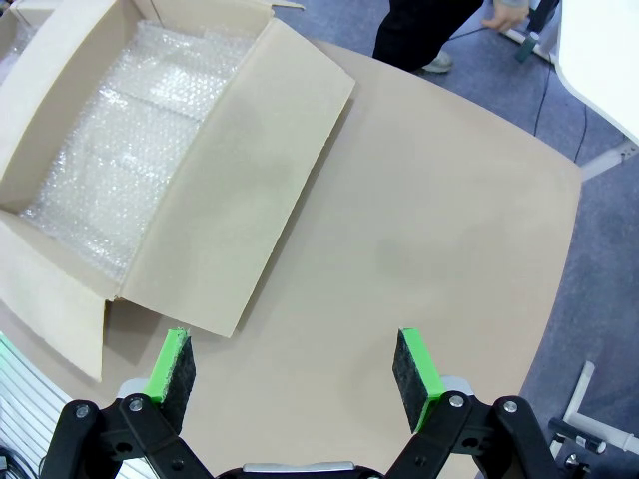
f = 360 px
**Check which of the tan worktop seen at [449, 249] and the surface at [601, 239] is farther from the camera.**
The surface at [601, 239]

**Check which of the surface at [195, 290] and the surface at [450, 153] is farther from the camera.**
The surface at [450, 153]

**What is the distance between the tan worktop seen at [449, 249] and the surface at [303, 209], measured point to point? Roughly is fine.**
18 cm

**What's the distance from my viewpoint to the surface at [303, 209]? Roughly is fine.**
41 cm

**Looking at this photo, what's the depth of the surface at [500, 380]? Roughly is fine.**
38 cm

